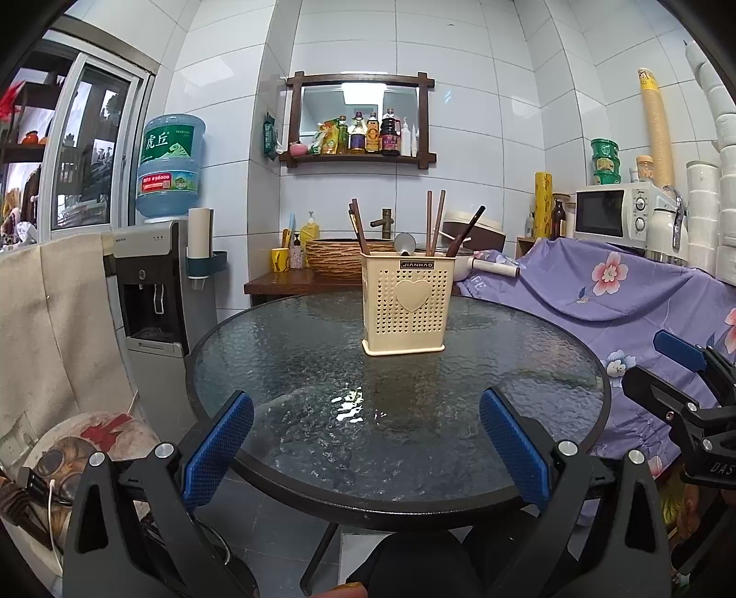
Edge to edge, the cream perforated utensil holder spans 13 centimeters.
The woven basket @ 333,258 and the cream perforated utensil holder @ 405,291 are 63 centimeters apart.
Checking the cream perforated utensil holder against the purple flowered cloth, the one with less depth is the cream perforated utensil holder.
